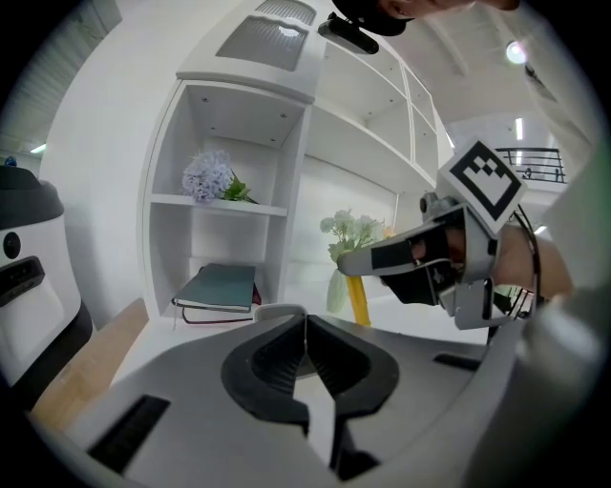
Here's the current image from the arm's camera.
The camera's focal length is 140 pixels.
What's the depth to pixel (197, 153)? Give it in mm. about 322 mm
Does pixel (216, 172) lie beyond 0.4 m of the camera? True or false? false
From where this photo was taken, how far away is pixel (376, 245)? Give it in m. about 0.122 m
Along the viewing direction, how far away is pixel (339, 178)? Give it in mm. about 583 mm
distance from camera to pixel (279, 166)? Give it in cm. about 42.1 cm
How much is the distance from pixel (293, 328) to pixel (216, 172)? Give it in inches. about 8.7 in
